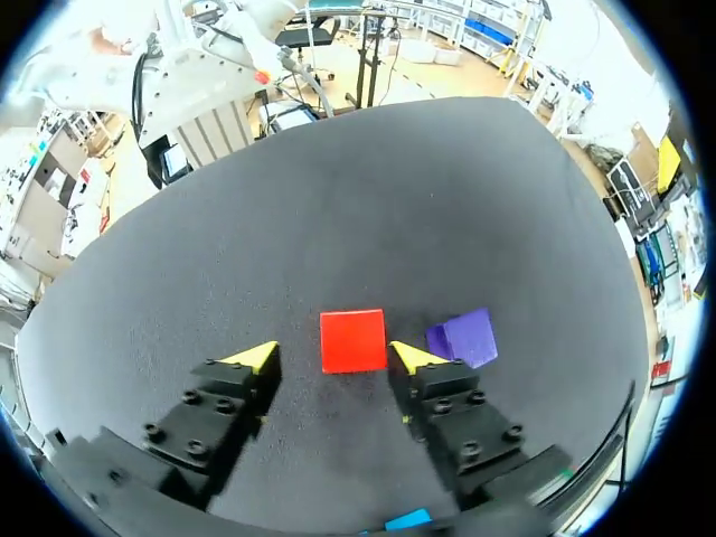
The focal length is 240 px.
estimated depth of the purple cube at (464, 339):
10.6 cm
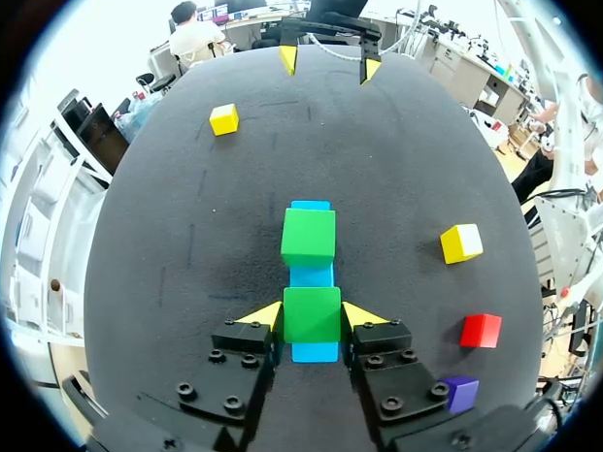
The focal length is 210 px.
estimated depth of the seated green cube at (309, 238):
11.7 cm
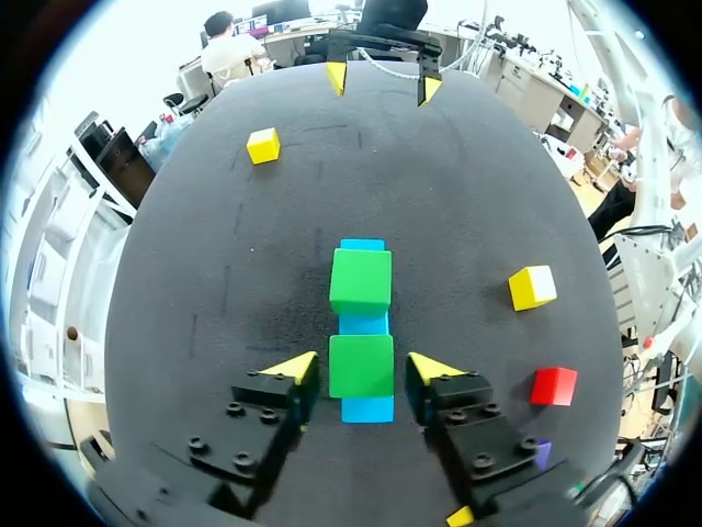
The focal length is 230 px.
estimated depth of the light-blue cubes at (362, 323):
13.7 cm
